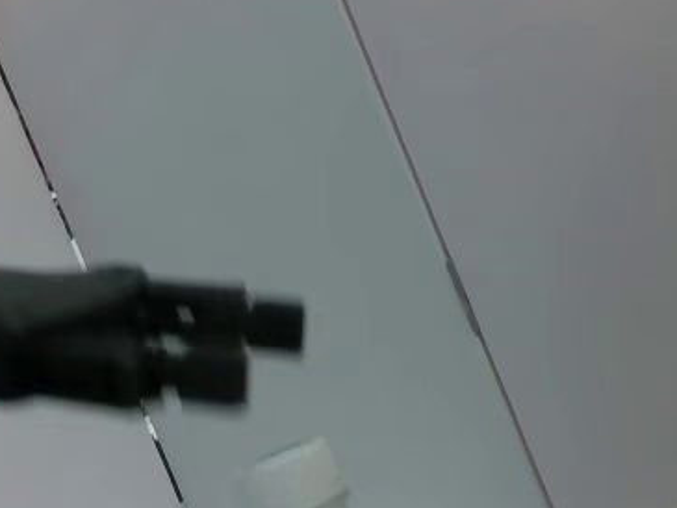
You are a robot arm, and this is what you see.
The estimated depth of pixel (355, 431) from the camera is 75.8 centimeters.
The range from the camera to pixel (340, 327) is 73.5 centimeters.
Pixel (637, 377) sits 58.3 centimeters from the camera.
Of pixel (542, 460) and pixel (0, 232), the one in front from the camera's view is pixel (542, 460).
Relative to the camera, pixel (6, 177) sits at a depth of 93.3 centimeters.
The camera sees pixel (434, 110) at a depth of 62.5 centimeters.
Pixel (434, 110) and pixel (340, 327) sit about 17.6 centimeters from each other.
